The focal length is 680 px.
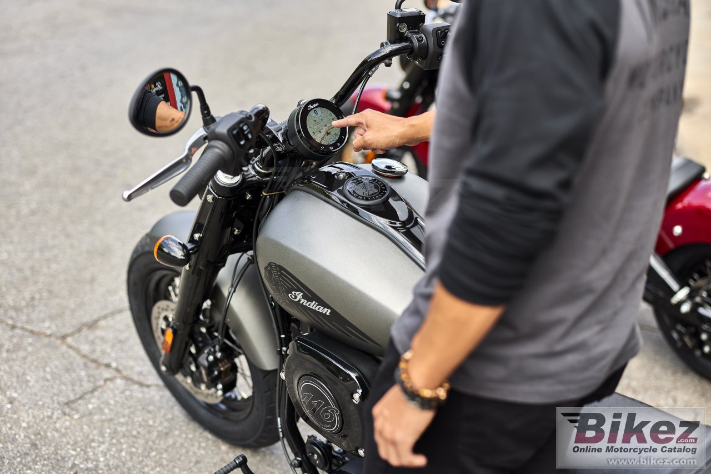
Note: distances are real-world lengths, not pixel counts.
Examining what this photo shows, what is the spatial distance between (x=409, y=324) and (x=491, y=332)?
14 centimetres

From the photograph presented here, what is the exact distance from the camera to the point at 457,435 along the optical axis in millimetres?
1072

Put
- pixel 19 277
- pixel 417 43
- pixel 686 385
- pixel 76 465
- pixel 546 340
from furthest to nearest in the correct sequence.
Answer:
pixel 19 277 → pixel 686 385 → pixel 76 465 → pixel 417 43 → pixel 546 340

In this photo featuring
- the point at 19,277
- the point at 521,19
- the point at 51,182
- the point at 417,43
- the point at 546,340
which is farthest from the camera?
the point at 51,182

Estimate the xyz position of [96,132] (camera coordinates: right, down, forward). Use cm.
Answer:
(-185, -75, 489)

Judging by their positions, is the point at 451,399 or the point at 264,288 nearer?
the point at 451,399

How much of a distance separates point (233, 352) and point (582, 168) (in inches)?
58.9

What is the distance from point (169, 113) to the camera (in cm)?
152

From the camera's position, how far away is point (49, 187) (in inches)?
164

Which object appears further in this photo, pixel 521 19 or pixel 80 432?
pixel 80 432

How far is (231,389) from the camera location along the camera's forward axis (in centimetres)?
225

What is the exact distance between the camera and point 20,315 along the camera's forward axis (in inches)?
120

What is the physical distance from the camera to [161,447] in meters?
2.41

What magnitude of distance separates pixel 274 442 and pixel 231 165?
1208mm

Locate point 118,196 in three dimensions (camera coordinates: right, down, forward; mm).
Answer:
(-1424, -244, 4109)

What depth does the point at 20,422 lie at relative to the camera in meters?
2.45

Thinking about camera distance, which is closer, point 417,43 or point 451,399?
point 451,399

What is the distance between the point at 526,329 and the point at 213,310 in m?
1.28

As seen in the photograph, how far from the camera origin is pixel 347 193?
1.58 m

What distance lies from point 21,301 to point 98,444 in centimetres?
109

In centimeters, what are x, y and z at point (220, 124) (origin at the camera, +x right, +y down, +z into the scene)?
(-26, -22, 132)

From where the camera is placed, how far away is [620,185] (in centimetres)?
92

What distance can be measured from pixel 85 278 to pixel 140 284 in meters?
1.17
